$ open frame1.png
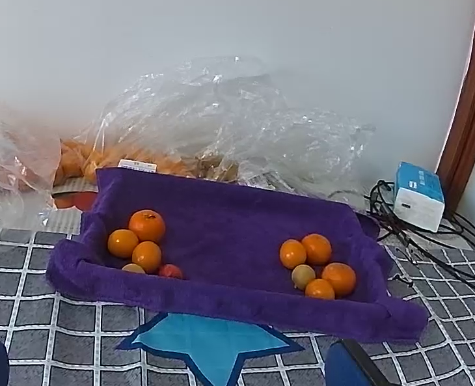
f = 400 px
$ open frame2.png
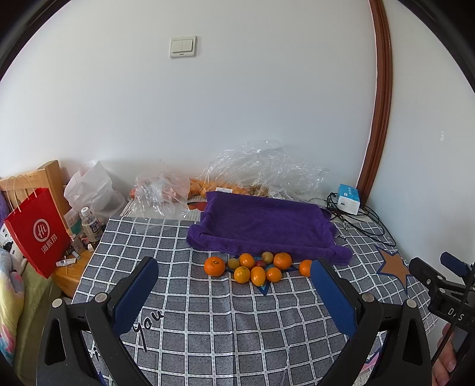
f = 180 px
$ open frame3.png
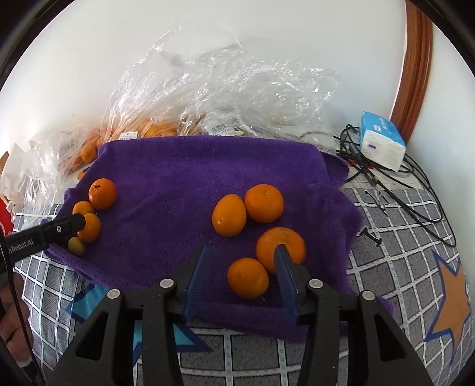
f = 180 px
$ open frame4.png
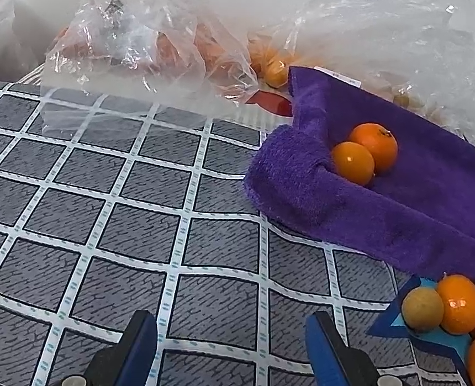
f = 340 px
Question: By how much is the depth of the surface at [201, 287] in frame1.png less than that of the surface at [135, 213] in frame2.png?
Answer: 0.086 m.

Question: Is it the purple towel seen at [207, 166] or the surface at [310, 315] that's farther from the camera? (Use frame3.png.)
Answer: The purple towel seen at [207, 166].

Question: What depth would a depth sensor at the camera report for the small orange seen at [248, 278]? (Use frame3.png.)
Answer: 0.125 m.

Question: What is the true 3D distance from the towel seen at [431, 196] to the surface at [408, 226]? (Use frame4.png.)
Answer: 0.113 m.

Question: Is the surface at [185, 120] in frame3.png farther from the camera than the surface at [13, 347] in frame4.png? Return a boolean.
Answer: True

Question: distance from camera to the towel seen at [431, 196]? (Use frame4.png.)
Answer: 0.264 m.

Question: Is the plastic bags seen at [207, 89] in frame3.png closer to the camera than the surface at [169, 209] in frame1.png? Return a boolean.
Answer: True

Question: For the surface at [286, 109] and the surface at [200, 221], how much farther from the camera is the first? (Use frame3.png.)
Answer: 0.099 m.

